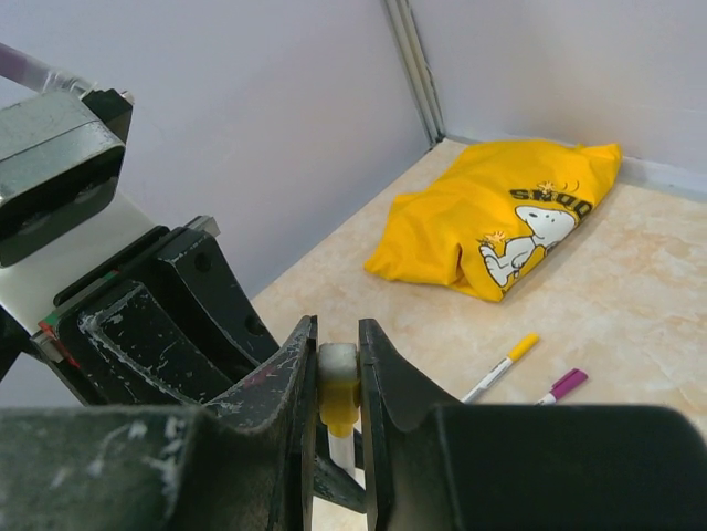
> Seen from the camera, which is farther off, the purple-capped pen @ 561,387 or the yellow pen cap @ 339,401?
The purple-capped pen
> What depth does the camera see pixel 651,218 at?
0.539 m
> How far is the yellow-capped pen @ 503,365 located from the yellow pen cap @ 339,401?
0.392 m
